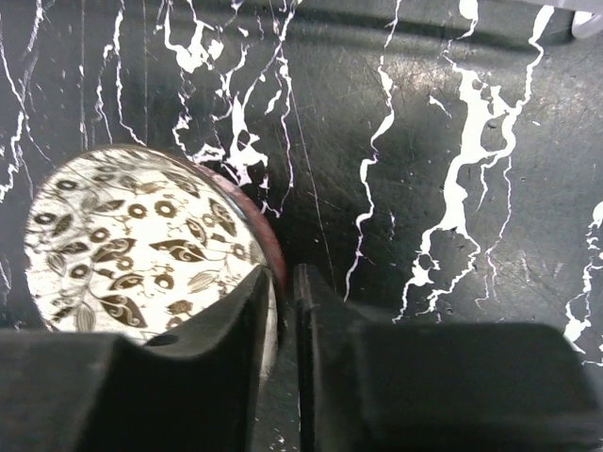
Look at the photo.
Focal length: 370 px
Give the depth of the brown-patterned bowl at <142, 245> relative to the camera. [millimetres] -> 183 millimetres.
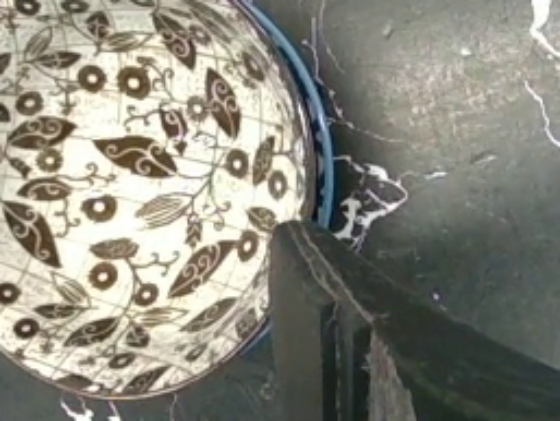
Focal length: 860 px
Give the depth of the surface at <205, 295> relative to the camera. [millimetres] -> 250 millimetres.
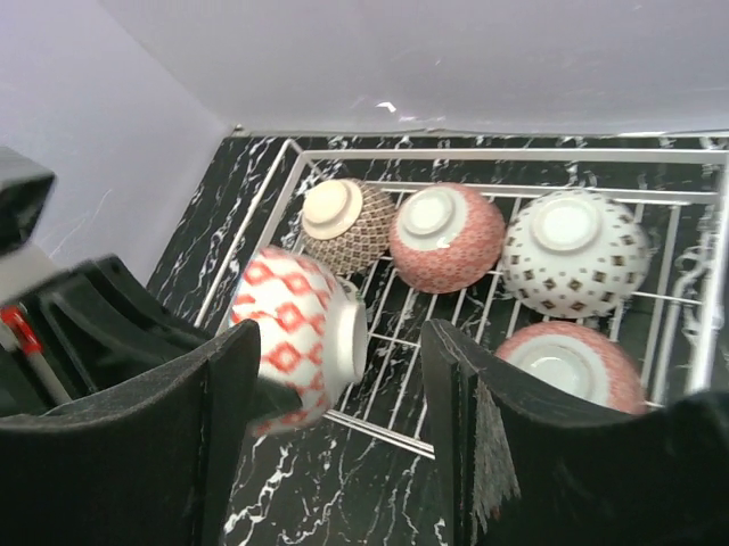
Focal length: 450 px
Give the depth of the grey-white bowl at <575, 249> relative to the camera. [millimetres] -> 335 millimetres.
